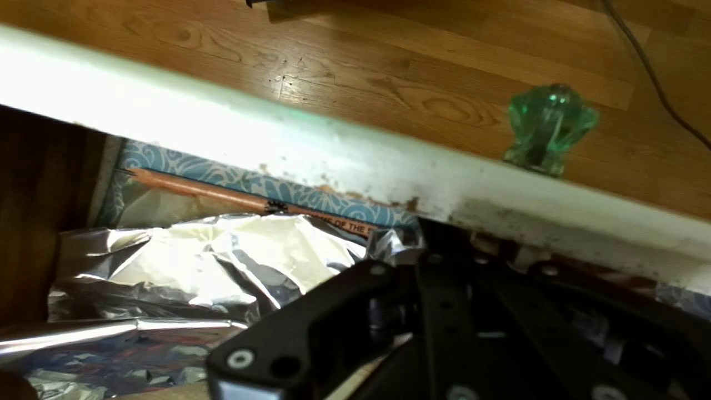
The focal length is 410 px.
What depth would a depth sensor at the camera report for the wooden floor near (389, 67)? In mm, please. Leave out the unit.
826
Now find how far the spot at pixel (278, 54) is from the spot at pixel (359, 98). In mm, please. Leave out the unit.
185
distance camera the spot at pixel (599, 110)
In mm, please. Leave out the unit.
838
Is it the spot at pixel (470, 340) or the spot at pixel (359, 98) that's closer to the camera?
spot at pixel (470, 340)
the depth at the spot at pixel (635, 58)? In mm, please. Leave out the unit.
820
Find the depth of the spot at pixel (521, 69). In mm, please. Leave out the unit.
824
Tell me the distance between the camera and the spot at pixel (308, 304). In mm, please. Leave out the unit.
104
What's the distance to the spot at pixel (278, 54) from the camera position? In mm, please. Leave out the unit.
823
